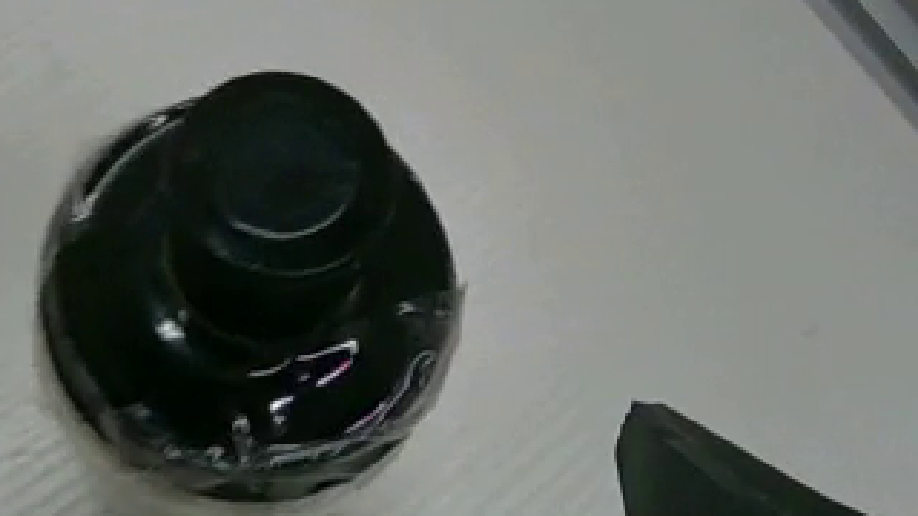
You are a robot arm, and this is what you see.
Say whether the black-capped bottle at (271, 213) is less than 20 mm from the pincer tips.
nope

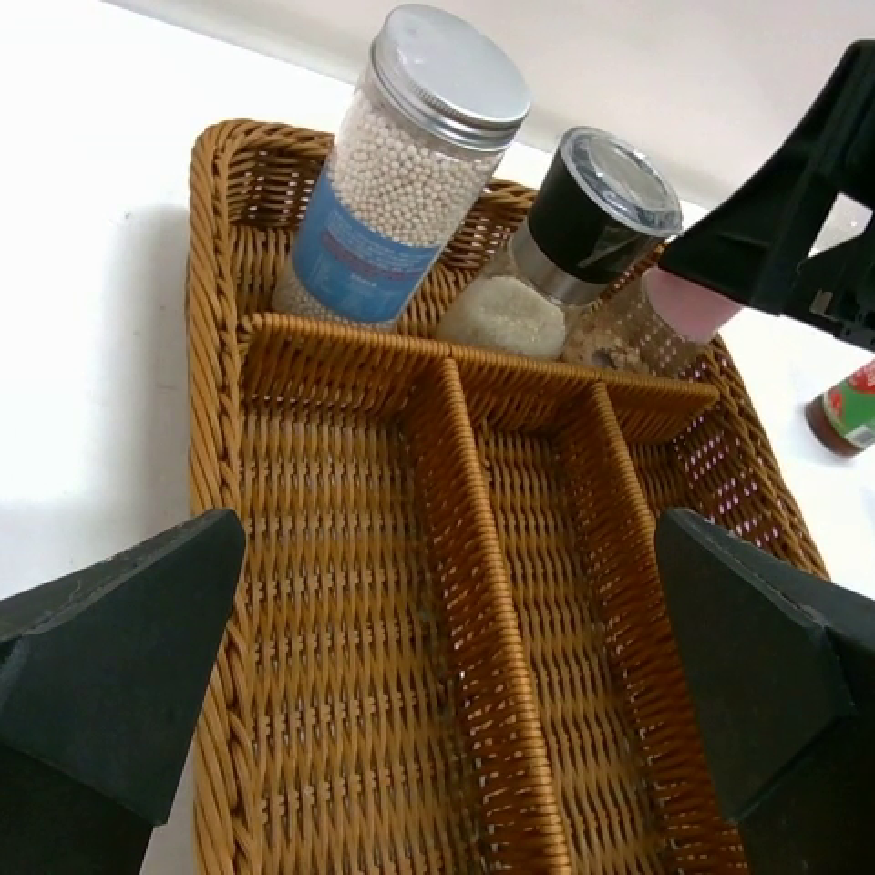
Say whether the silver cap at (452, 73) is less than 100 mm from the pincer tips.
nope

